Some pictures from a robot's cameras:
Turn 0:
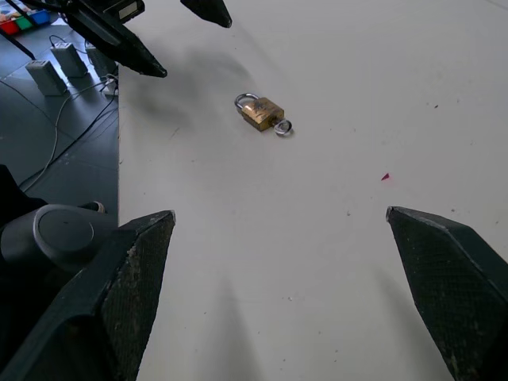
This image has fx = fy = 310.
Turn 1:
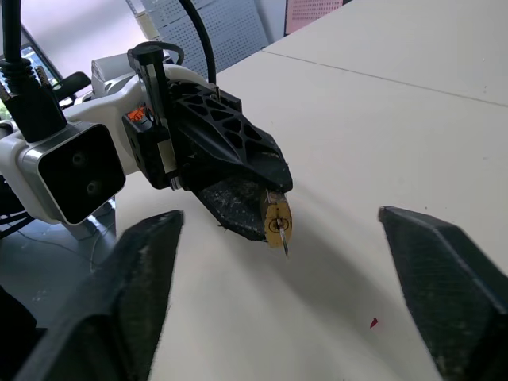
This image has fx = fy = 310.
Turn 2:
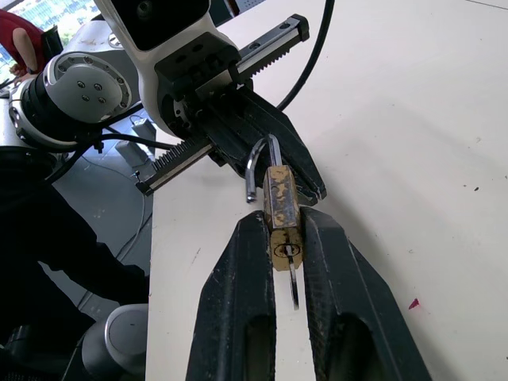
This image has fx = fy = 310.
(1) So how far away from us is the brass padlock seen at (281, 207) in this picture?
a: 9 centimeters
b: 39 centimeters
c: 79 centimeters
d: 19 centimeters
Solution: a
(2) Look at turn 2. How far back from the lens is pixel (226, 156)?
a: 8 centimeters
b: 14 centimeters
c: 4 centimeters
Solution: b
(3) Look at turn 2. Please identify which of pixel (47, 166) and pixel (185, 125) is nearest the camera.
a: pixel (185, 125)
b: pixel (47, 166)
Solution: a
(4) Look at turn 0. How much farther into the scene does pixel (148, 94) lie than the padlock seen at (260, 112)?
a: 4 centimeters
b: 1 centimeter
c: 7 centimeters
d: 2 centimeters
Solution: a
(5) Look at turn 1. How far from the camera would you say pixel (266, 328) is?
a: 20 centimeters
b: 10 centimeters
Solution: a
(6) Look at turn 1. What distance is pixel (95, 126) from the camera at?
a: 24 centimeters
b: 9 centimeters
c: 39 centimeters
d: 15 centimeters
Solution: d
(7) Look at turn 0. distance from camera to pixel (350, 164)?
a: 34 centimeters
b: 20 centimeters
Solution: b
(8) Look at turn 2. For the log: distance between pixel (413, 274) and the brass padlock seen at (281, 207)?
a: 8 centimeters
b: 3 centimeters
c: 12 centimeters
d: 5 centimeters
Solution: c
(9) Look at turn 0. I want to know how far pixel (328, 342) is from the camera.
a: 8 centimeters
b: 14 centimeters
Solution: b
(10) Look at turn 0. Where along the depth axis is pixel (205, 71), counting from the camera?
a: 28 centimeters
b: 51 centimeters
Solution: a
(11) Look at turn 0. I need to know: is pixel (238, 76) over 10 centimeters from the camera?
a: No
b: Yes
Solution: b
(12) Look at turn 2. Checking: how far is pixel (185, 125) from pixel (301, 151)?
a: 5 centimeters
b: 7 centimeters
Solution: b
